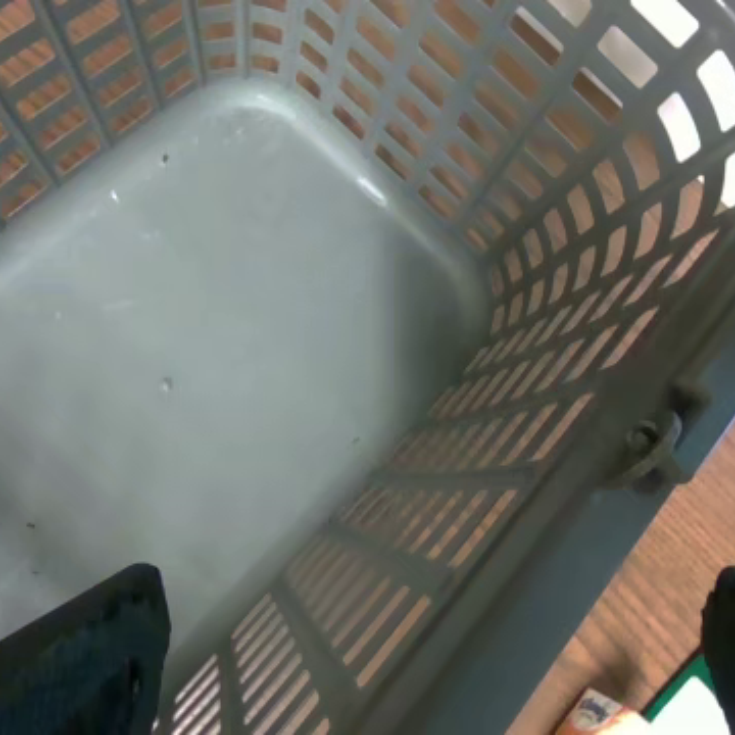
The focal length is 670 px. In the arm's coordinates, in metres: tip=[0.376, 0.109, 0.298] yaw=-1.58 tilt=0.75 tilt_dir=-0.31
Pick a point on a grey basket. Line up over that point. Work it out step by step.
Grey basket: pixel (333, 366)
Going straight down, the gripper lands at: (293, 556)
Offset right in the image ~ 0.017 m
Offset up in the image ~ 0.107 m
Image right, in the arm's axes = (cos(yaw), sin(yaw)) = (cos(-1.58), sin(-1.58)) = (-0.009, -1.000)
Image up, in the arm's axes = (-sin(yaw), cos(yaw)) = (1.000, -0.009)
Move = offset right * image right + offset up * image up = 0.017 * (-0.009, -1.000) + 0.107 * (1.000, -0.009) = (0.107, -0.018) m
Target = tip + move = (0.376, 0.109) + (0.107, -0.018) = (0.483, 0.091) m
Distance to move = sqrt(0.107**2 + (-0.018)**2) = 0.109 m
Lined up before the move (within 0.02 m)? 0.109 >= 0.02, so no
